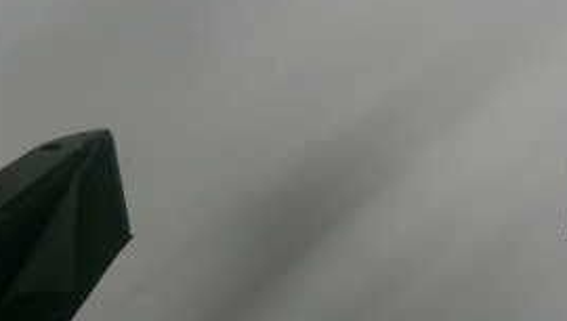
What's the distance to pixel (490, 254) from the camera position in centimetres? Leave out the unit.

15.5

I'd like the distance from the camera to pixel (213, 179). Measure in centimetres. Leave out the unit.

15.2

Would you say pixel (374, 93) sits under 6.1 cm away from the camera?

No

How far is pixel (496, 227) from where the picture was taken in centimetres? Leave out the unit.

15.4

